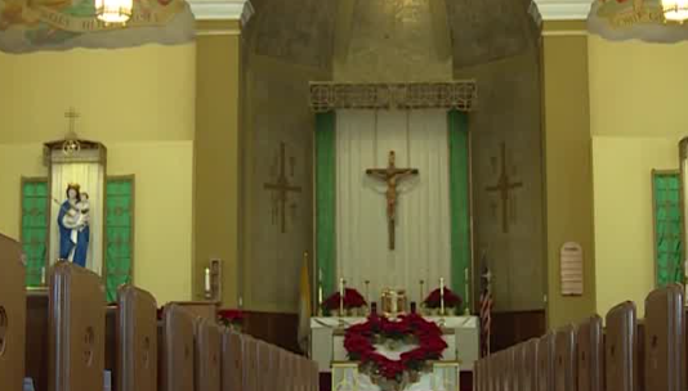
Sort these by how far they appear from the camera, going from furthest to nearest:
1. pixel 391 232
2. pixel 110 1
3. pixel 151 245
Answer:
pixel 391 232 > pixel 151 245 > pixel 110 1

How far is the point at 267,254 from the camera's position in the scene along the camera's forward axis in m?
16.3

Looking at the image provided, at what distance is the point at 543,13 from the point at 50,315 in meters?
12.0

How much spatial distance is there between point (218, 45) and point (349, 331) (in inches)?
147

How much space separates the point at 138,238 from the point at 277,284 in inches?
98.1

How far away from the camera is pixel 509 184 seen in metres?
16.7

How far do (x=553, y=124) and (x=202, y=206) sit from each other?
13.0 ft

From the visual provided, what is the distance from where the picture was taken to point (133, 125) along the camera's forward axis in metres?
15.0

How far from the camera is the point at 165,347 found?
5.06 m

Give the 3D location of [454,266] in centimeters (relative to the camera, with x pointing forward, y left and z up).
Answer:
(1696, -139, -90)

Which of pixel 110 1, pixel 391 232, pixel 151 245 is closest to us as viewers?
pixel 110 1

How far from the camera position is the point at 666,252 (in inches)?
569

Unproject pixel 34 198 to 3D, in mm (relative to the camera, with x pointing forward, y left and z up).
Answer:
(14550, 3394, -36)

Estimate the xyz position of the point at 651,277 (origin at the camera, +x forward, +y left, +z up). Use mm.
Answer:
(14497, -3291, -877)

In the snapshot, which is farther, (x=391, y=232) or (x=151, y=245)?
(x=391, y=232)

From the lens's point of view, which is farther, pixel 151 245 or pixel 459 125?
pixel 459 125

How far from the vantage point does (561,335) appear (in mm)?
6561

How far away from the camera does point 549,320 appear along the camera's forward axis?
48.2 ft

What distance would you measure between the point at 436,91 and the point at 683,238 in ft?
11.7

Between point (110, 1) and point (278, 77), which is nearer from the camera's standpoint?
point (110, 1)

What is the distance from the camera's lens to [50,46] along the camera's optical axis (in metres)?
15.2

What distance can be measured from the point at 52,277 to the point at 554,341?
12.3 feet

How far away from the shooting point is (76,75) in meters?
15.1
